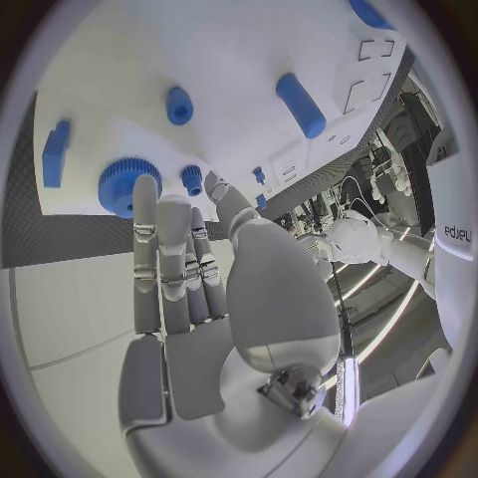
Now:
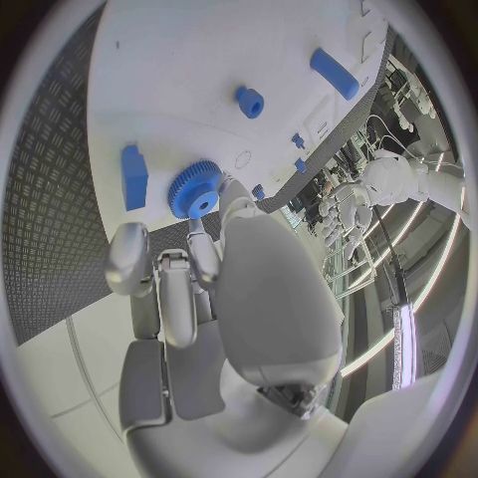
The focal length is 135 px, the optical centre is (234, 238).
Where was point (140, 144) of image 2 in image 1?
[73, 123]
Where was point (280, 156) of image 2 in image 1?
[237, 185]
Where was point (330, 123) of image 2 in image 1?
[298, 170]
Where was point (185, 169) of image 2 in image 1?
[117, 162]
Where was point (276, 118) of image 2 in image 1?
[232, 140]
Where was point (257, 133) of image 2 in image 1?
[207, 150]
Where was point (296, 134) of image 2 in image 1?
[258, 168]
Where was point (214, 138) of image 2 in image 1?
[152, 139]
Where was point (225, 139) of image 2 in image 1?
[166, 144]
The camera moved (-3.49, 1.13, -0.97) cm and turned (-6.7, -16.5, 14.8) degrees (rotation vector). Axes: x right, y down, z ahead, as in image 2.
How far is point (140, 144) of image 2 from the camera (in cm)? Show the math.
Match in image 1: (73, 123)
Lens distortion: too large to triangulate
Depth ≈ 6.2 cm
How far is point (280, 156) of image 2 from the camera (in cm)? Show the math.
Match in image 1: (237, 185)
Lens distortion: too large to triangulate
Depth ≈ 19.8 cm
